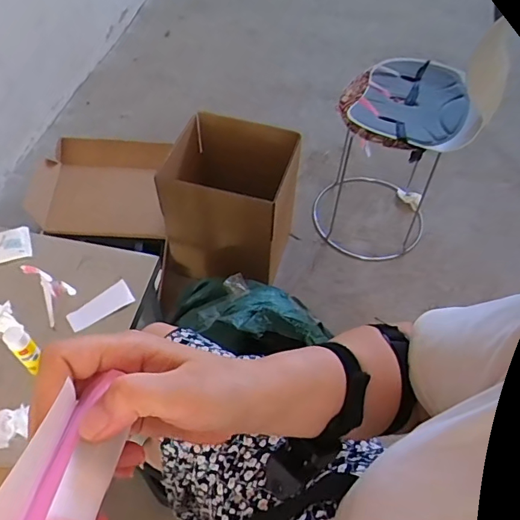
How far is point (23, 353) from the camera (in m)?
0.695
